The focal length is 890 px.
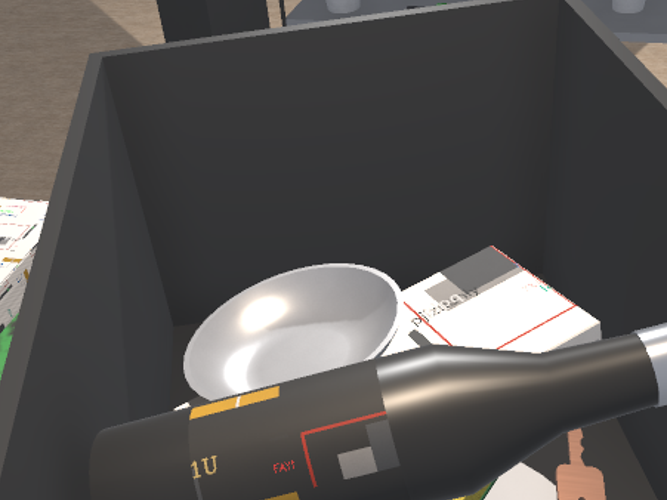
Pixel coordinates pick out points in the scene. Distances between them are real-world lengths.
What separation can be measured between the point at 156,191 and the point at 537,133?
262 mm

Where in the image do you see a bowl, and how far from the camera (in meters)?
(293, 329), 0.462 meters

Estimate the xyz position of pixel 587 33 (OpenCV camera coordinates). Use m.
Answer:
(0.145, -0.124, 0.511)

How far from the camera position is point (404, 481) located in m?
0.322

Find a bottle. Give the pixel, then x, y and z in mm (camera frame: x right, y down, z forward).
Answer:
(361,441), at (10, 69, 321)

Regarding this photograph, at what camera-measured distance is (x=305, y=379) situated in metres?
0.347

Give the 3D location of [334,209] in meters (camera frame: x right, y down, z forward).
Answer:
(0.001, -0.029, 0.623)

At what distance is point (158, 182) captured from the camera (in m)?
0.595

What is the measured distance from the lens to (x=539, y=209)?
643 mm

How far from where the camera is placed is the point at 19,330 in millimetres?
332

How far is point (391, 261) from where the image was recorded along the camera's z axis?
2.148ft

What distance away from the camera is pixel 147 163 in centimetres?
58.6

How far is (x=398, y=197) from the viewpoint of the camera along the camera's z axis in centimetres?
62.3

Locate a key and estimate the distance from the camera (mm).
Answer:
(579, 481), 491 mm
